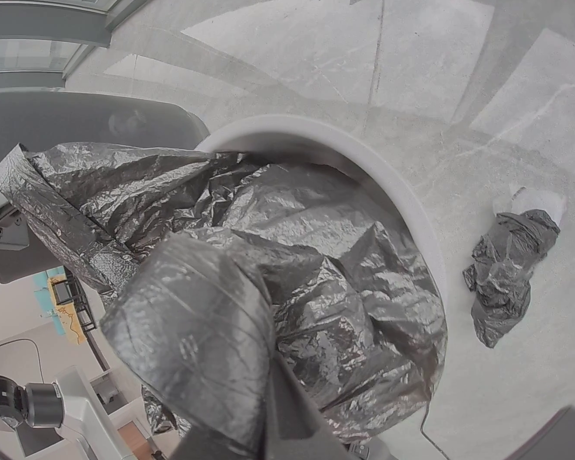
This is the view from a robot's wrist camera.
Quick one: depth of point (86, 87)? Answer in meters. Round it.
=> The depth is 0.88 m.
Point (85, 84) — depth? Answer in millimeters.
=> Maybe 884 mm.
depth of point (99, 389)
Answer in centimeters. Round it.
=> 303 cm, roughly.
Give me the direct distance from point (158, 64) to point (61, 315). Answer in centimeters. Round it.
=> Somewhere around 289 cm.
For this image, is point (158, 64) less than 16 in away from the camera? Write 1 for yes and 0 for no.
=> 0
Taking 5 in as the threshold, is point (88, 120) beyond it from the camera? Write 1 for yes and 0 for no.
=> 1
